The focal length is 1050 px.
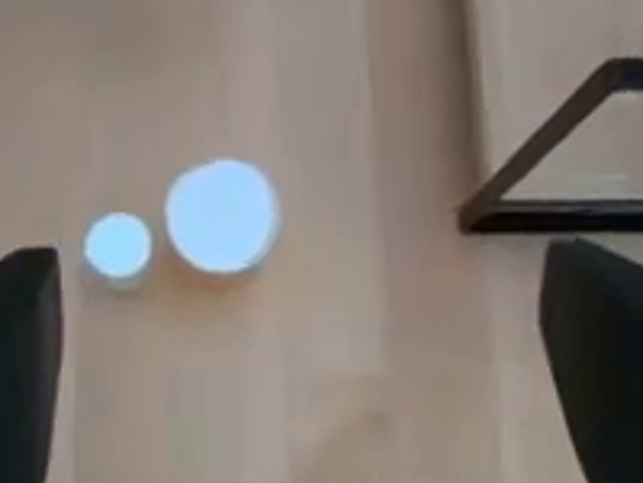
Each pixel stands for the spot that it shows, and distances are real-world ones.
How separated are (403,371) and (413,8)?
179mm

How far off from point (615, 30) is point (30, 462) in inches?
17.27

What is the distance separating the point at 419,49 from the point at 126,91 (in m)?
0.146

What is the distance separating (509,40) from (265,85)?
11.7 cm

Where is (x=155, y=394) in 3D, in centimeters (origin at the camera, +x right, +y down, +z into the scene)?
(-7.4, 6.7, 46.6)

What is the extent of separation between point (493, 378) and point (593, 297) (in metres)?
0.394

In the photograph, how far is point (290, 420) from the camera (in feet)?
1.549

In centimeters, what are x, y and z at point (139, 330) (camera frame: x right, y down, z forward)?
(-8.2, 3.9, 47.0)

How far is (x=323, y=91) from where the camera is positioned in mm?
505

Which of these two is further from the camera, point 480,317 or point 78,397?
point 480,317

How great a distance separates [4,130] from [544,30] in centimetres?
25.6

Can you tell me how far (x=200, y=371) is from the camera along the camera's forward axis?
1.544 ft

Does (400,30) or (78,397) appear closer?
(78,397)

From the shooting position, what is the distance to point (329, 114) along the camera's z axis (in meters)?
0.503

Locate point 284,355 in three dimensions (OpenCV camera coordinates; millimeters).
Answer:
(-18, 50, 477)

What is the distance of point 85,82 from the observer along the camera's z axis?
0.490 metres

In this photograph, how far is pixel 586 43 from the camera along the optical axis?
0.480 metres

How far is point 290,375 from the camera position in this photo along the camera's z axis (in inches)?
18.73

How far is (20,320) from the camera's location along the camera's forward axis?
8.5 centimetres

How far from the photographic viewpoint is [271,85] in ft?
1.647
